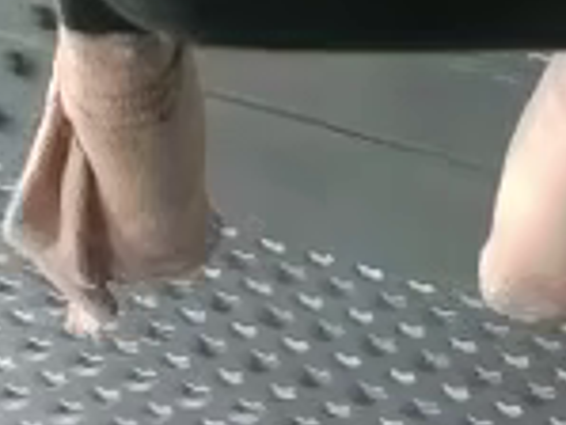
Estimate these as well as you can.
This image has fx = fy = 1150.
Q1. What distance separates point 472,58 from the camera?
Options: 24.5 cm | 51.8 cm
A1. 51.8 cm

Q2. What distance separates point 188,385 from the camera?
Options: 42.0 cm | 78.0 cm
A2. 42.0 cm

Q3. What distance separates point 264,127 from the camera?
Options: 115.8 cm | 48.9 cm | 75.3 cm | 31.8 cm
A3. 48.9 cm

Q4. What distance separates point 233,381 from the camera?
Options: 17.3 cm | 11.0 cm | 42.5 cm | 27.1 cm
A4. 42.5 cm

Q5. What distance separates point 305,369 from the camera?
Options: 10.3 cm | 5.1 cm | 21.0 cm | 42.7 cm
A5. 42.7 cm

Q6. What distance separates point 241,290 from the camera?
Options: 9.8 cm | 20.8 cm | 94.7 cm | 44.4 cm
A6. 44.4 cm

